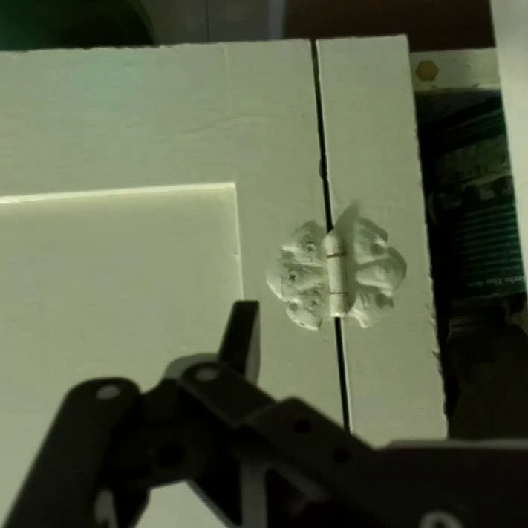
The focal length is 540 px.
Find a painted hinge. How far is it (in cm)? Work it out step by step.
Position in the image: (339, 270)
Edges: (266, 278), (405, 270)
Apparent size = sqrt((405 - 266)^2 + (278 - 270)^2) = 139 px
True size: about 6.5 cm
Distance = focal length * true size / apparent size = 540 * 6.5 / 139 = 25.3 cm
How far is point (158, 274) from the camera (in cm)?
25.7
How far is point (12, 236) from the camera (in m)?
0.26
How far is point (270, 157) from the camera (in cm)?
26.0
